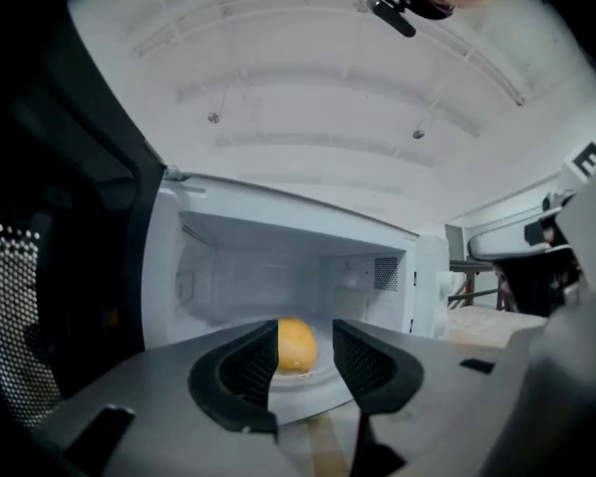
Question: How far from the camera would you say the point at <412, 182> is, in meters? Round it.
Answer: 3.7 m

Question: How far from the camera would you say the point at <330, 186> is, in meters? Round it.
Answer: 4.7 m

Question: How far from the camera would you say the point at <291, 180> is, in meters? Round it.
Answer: 4.6 m

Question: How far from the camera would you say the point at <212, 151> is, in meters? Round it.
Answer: 3.3 m

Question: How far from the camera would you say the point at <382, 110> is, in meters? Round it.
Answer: 2.1 m

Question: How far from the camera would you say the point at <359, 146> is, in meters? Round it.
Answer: 3.0 m

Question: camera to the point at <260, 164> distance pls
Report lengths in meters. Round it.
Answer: 3.9 m

